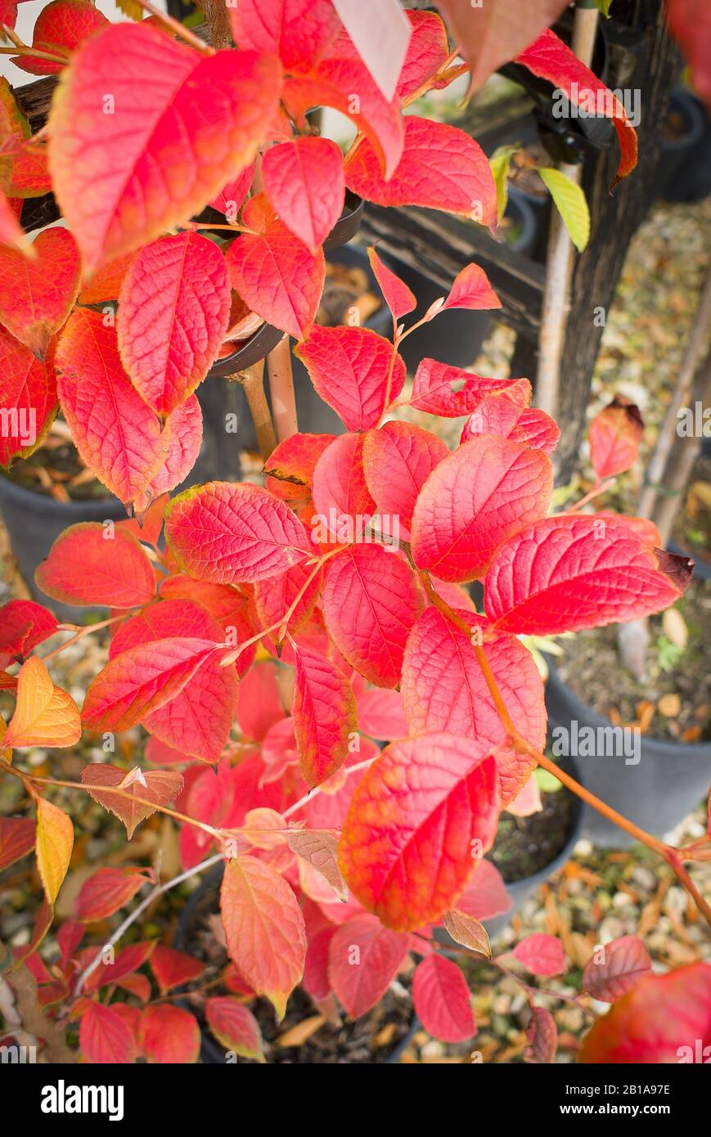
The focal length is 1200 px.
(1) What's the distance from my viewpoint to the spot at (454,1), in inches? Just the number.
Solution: 14.4
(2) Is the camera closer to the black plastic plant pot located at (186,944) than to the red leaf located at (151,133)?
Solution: no
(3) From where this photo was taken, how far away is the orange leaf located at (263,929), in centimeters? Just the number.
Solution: 58.5
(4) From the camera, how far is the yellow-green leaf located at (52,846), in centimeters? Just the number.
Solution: 51.6
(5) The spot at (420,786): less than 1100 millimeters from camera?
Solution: yes
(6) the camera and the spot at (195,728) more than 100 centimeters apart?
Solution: no
